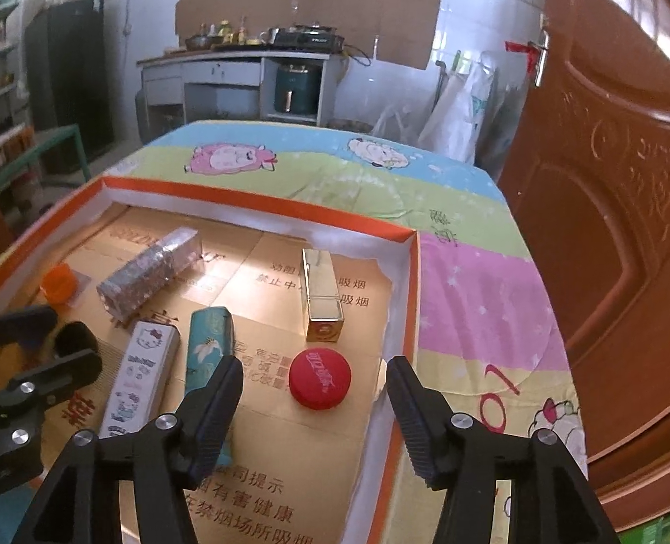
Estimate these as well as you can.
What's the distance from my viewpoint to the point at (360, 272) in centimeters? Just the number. 20.5
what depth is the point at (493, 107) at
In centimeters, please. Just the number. 118.3
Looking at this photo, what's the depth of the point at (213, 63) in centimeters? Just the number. 123.5
